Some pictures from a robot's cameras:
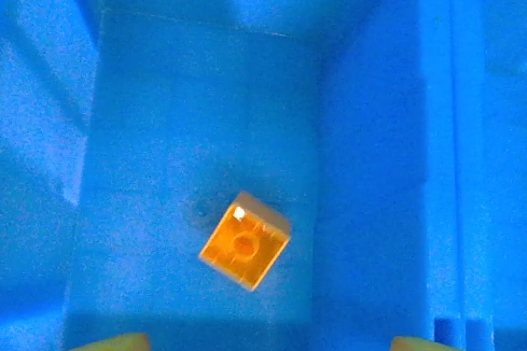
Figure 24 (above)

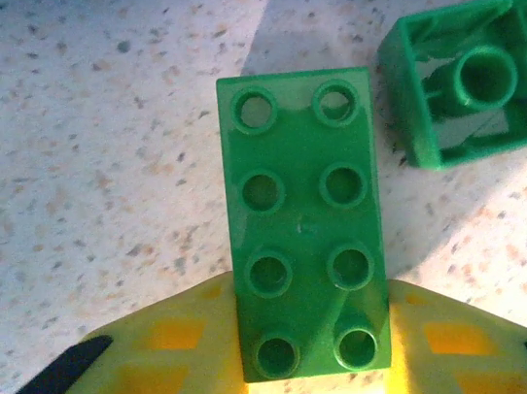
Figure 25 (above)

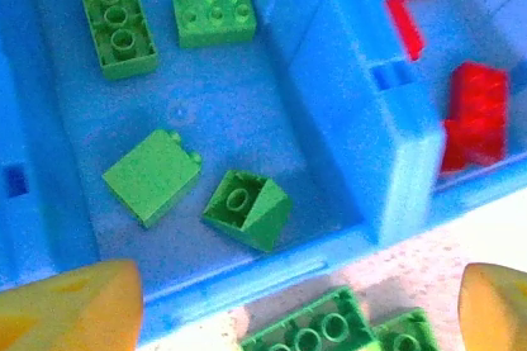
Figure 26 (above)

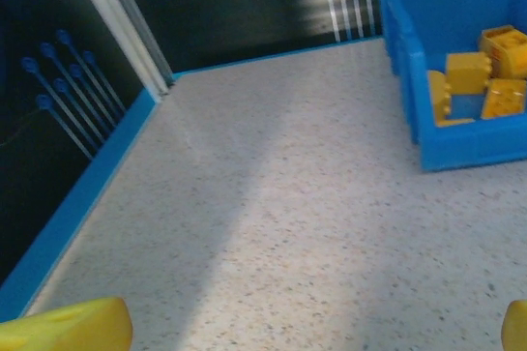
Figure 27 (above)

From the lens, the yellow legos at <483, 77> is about 38.3 centimeters away.
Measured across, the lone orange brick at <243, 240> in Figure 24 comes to 3.3 centimeters.
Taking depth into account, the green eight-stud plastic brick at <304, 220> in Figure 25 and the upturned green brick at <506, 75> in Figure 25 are 5.2 centimeters apart.
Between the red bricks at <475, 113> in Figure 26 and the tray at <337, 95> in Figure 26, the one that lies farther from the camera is the red bricks.
